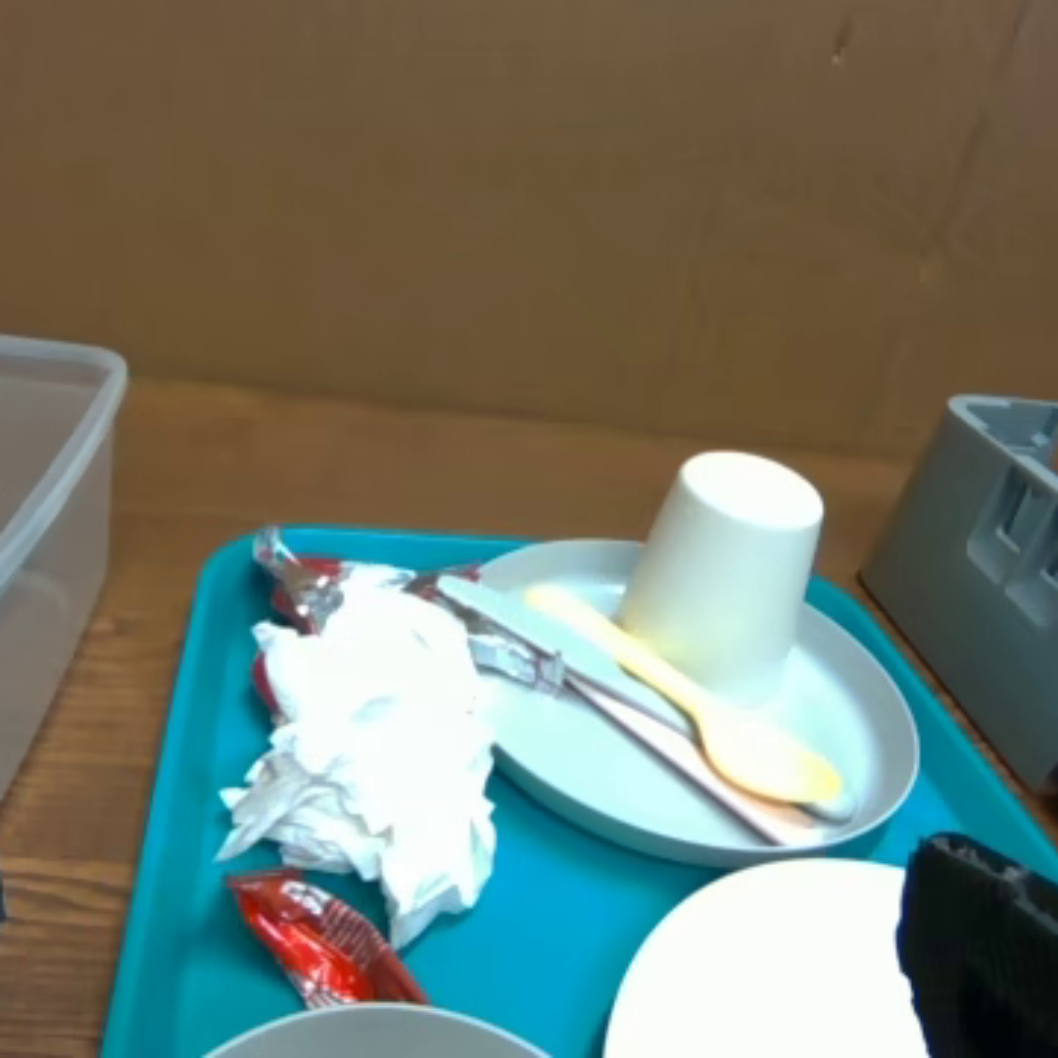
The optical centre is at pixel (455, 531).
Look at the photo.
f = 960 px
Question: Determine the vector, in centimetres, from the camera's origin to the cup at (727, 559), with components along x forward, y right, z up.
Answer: (36.4, 10.5, -1.1)

